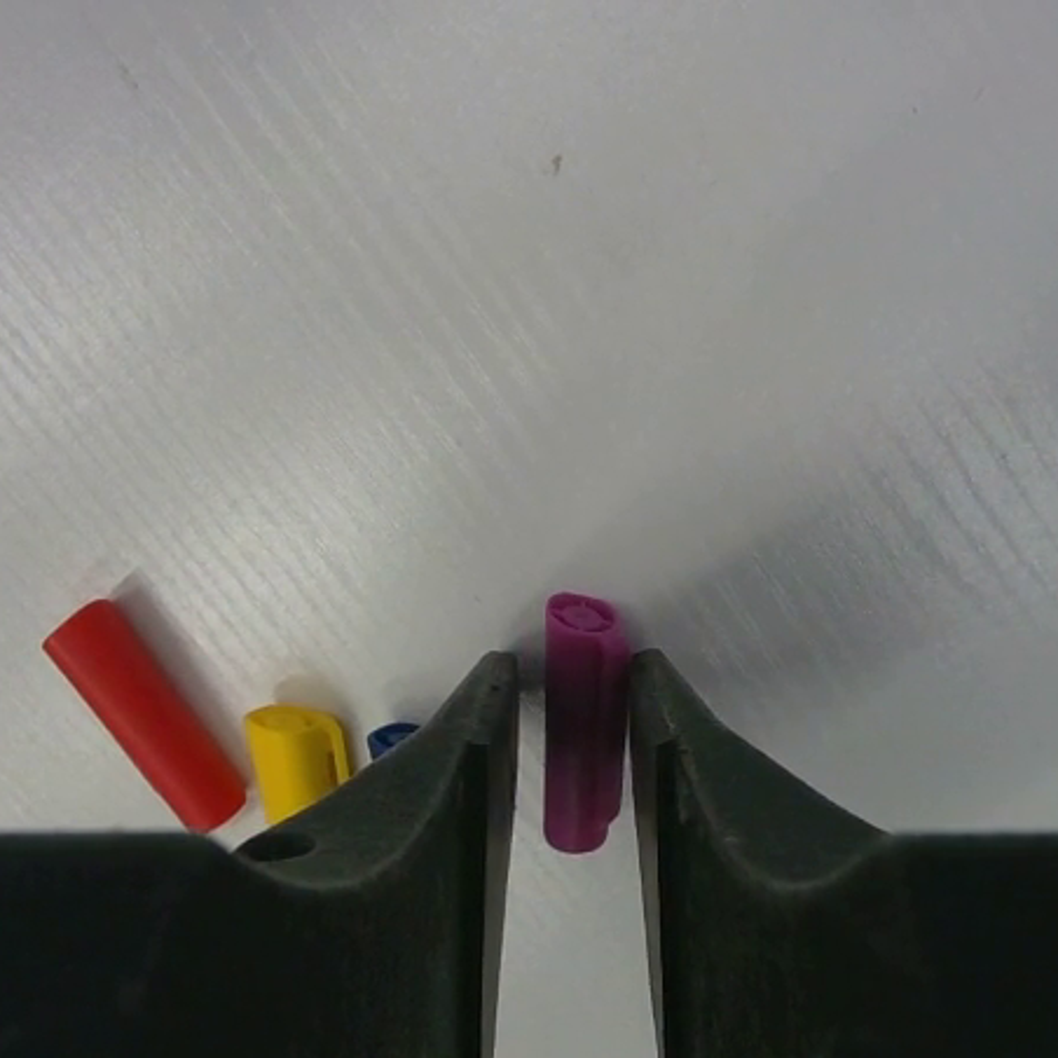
Question: In the camera image, which way does the gripper travel when it goes straight from the purple cap at 588,649 over to the red cap at 99,649: right or left?
Answer: left

Question: If I poke the red cap at 99,649 on its right side, will it slide toward the centre of the photo?
Answer: no

